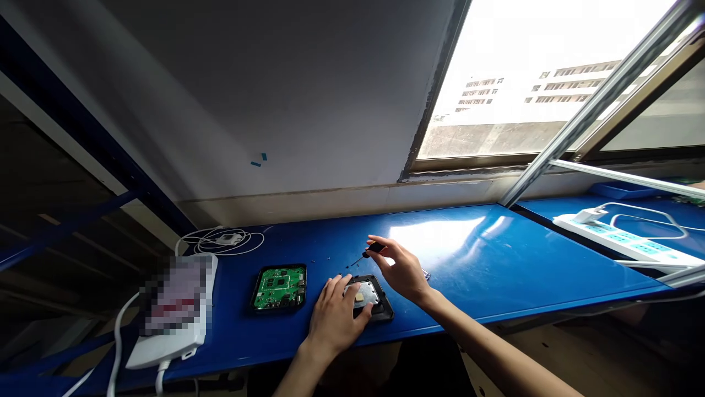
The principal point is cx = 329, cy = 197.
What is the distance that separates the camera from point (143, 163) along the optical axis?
0.458 metres

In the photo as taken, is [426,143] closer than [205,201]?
No

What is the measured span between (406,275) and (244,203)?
0.518 meters

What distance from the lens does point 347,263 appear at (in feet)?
1.433

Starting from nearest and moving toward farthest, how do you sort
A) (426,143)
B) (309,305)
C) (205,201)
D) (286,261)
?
(309,305) → (286,261) → (205,201) → (426,143)

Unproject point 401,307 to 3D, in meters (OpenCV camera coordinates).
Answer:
(0.142, 0.288, 0.343)

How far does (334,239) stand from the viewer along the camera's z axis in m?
0.531

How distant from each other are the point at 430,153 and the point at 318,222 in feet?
7.652

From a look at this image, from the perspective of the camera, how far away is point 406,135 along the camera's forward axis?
478mm

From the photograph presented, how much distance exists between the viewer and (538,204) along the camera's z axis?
27.17 inches

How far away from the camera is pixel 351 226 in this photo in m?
0.600

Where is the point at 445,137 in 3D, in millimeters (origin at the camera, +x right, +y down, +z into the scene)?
(1389, -948, 2084)

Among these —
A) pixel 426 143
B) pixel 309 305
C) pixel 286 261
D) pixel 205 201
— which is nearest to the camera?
pixel 309 305

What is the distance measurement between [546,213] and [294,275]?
36.71 inches

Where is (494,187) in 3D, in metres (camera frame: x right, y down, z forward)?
(0.658, -0.051, 0.693)

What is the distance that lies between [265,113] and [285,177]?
0.717 feet

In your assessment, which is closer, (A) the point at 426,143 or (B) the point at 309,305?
(B) the point at 309,305

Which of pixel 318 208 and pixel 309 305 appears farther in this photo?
pixel 318 208

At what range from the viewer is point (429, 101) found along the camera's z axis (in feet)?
1.430

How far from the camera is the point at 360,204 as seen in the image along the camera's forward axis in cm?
62.5

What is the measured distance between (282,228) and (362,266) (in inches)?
11.69

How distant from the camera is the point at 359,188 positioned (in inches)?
23.25

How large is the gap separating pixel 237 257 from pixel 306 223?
0.245 metres
